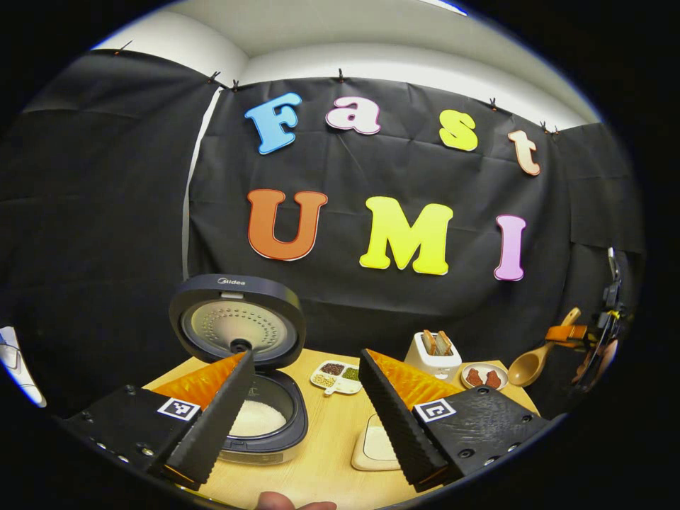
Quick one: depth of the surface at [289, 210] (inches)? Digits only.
32.1
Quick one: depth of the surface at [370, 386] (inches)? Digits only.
4.6
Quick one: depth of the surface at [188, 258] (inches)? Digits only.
32.1
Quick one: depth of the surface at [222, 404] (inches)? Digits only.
2.8
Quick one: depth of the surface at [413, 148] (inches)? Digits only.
29.1
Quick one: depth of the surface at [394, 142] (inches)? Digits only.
29.4
